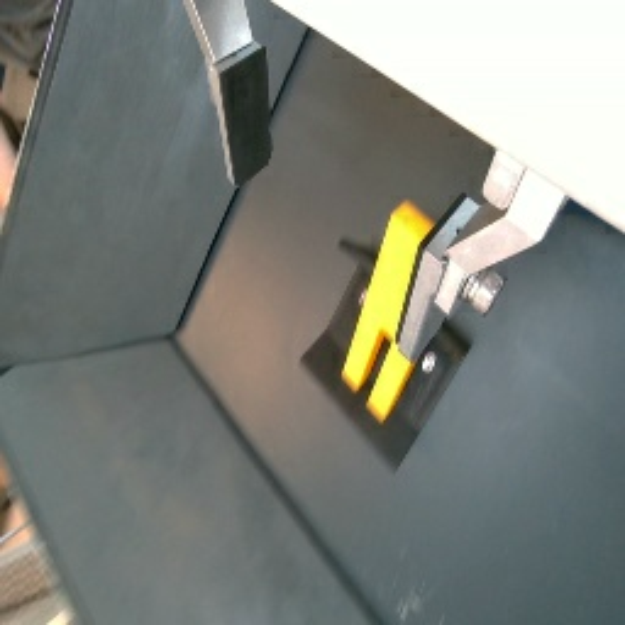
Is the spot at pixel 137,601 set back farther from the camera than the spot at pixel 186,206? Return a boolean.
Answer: False
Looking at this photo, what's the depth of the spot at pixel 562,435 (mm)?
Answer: 313 mm
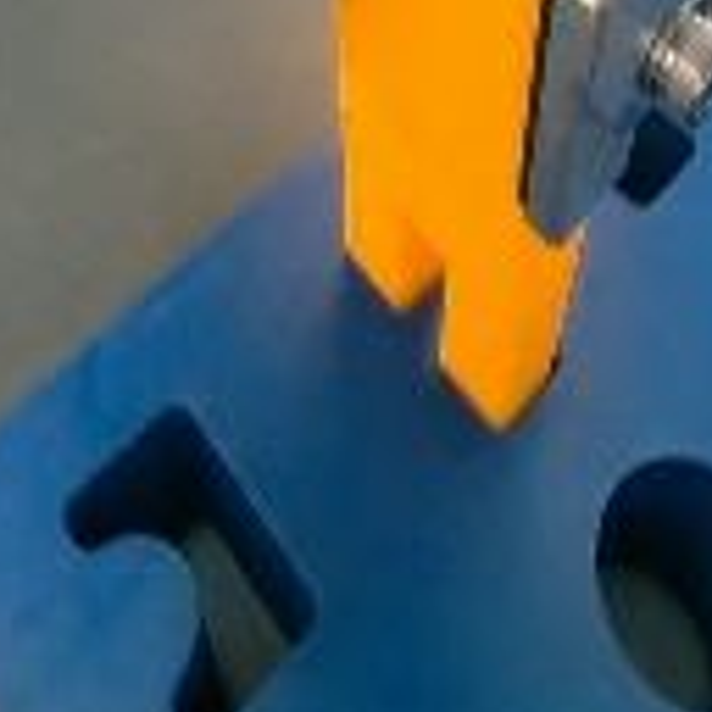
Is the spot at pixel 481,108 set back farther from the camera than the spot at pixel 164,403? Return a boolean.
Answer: False
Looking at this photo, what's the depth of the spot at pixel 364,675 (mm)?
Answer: 178 mm
